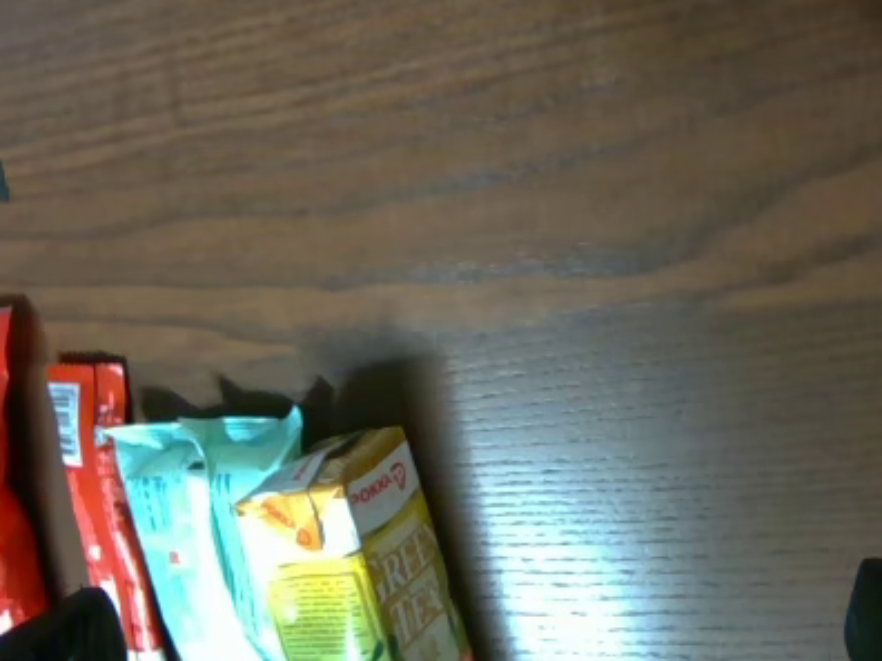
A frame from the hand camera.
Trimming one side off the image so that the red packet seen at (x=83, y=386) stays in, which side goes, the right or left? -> Right.
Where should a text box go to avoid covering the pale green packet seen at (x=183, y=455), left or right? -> Right.
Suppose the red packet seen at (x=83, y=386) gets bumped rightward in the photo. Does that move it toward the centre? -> Yes.
